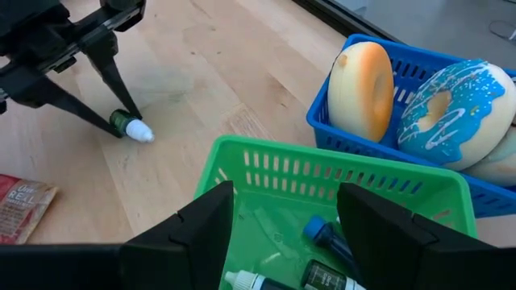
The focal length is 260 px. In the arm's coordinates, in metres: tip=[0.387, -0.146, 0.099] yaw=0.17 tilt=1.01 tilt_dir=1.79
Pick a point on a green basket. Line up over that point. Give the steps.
Green basket: pixel (287, 176)
Where the gripper would land: (283, 252)
Error right in the image: about 0.005 m
Error up in the image: about 0.045 m
Image right, in the arm's axes = (cos(yaw), sin(yaw)) = (cos(0.17), sin(0.17)) = (0.986, 0.169)
Image up, in the arm's axes = (-sin(yaw), cos(yaw)) = (-0.169, 0.986)
Move = error right * image right + error up * image up = 0.005 * (0.986, 0.169) + 0.045 * (-0.169, 0.986) = (-0.003, 0.045) m
New position = tip + move = (0.387, -0.146) + (-0.003, 0.045) = (0.384, -0.101) m
Length of the move = sqrt((-0.003)^2 + 0.045^2) = 0.045 m
Already lined up (within 0.02 m)? 0.045 >= 0.02, so no
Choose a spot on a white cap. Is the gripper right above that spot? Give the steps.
White cap: pixel (139, 131)
Where the gripper would land: (283, 252)
Error right in the image: about -0.127 m
Error up in the image: about 0.102 m
Image right, in the arm's axes = (cos(yaw), sin(yaw)) = (cos(0.17), sin(0.17)) = (0.986, 0.169)
Image up, in the arm's axes = (-sin(yaw), cos(yaw)) = (-0.169, 0.986)
Move = error right * image right + error up * image up = -0.127 * (0.986, 0.169) + 0.102 * (-0.169, 0.986) = (-0.142, 0.079) m
New position = tip + move = (0.387, -0.146) + (-0.142, 0.079) = (0.245, -0.067) m
Length of the move = sqrt((-0.142)^2 + 0.079^2) = 0.162 m
Lined up (within 0.02 m)? 0.162 >= 0.02, so no
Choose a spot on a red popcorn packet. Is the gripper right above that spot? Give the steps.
Red popcorn packet: pixel (27, 196)
Where the gripper would land: (283, 252)
Error right in the image: about -0.205 m
Error up in the image: about 0.042 m
Image right, in the arm's axes = (cos(yaw), sin(yaw)) = (cos(0.17), sin(0.17)) = (0.986, 0.169)
Image up, in the arm's axes = (-sin(yaw), cos(yaw)) = (-0.169, 0.986)
Move = error right * image right + error up * image up = -0.205 * (0.986, 0.169) + 0.042 * (-0.169, 0.986) = (-0.209, 0.007) m
New position = tip + move = (0.387, -0.146) + (-0.209, 0.007) = (0.178, -0.139) m
Length of the move = sqrt((-0.209)^2 + 0.007^2) = 0.209 m
Lined up (within 0.02 m)? 0.209 >= 0.02, so no
